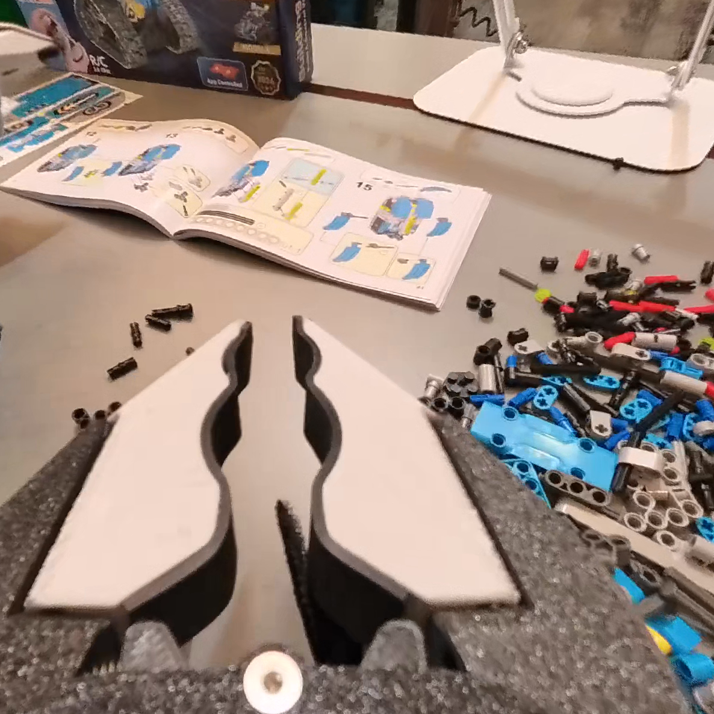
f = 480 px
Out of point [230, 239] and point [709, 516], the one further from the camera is point [230, 239].
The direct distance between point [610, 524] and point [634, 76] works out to forty-four centimetres.
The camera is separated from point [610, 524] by twenty centimetres.
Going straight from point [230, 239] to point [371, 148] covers seventeen centimetres.
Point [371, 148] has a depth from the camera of forty-one centimetres.
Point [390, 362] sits twenty-six centimetres from the camera.
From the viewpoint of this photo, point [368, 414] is ten centimetres away.
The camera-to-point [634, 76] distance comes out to forty-eight centimetres.
